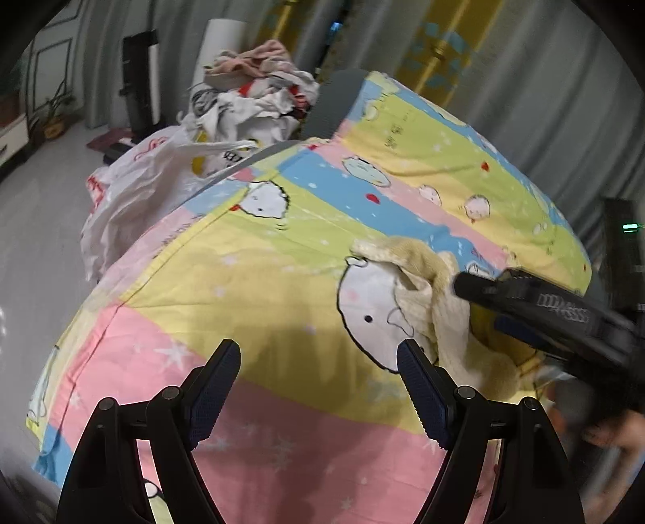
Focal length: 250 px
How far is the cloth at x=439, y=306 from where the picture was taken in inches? Around 8.2 inches.
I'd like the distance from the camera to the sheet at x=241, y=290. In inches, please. Around 7.5 inches.
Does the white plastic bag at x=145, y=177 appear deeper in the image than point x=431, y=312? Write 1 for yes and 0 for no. 1
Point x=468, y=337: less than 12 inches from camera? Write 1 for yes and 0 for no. 1
